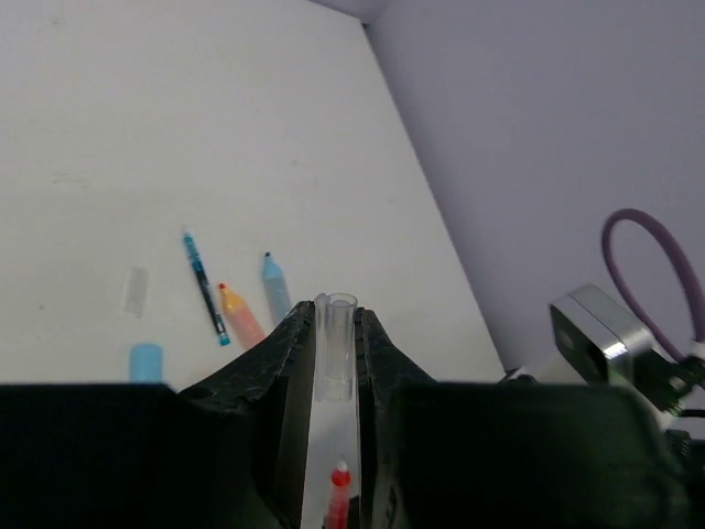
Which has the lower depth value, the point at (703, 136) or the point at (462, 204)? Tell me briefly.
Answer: The point at (703, 136), by the look of it.
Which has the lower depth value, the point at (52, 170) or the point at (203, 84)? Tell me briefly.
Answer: The point at (52, 170), by the look of it.
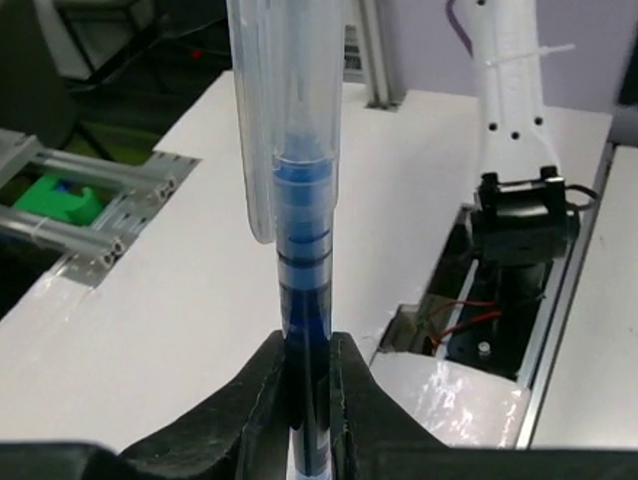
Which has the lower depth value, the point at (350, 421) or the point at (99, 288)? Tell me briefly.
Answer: The point at (350, 421), by the look of it.
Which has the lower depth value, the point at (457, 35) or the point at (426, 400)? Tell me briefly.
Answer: The point at (426, 400), by the look of it.
